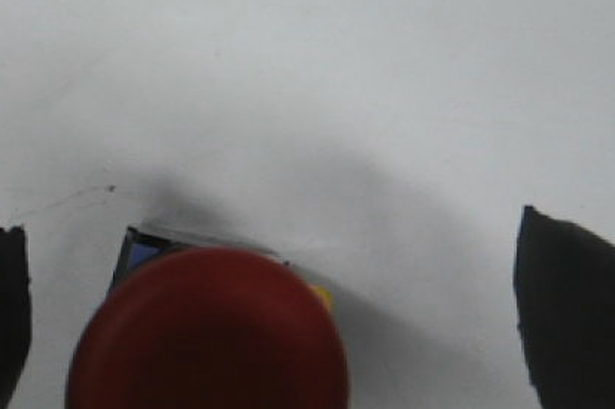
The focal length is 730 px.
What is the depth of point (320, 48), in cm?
18.4
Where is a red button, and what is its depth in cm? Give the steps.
Pixel: (209, 368)
Edge pixels: (70, 371), (346, 371)
Size in pixels = 346 − 70 = 276 px
Physical size ≈ 3.8 cm
Distance from the camera = focal length × physical size / size in pixels = 730 × 3.8 / 276 = 10.1 cm
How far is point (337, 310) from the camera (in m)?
0.177
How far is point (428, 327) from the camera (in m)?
0.179
